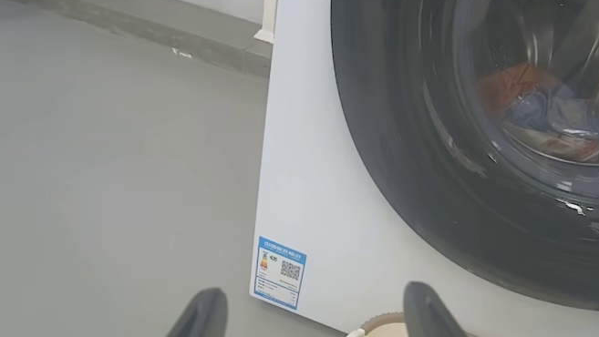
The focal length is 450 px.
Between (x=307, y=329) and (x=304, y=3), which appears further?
(x=307, y=329)

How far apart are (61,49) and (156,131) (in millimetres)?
462

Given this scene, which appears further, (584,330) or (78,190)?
(78,190)

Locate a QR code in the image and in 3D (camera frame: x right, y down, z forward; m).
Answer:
(291,270), at (-0.010, 0.131, 0.558)

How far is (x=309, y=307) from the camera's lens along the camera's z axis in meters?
0.58

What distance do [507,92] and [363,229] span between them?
0.655 feet

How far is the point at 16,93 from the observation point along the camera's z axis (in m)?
1.00

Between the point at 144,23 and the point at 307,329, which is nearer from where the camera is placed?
the point at 307,329

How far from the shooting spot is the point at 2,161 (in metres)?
0.81

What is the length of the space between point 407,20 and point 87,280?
0.53 m

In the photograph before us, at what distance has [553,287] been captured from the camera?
0.38 metres

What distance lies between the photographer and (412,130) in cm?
38.3

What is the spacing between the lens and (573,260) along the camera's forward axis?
363 millimetres

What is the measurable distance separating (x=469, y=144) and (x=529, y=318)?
0.22m

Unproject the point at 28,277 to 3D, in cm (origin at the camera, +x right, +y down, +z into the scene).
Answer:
(-36.8, 14.9, 60.5)

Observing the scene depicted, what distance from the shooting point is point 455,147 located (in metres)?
0.39

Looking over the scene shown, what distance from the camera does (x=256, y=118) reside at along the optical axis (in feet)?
3.37

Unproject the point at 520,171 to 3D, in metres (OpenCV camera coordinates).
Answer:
(0.198, 0.003, 0.384)
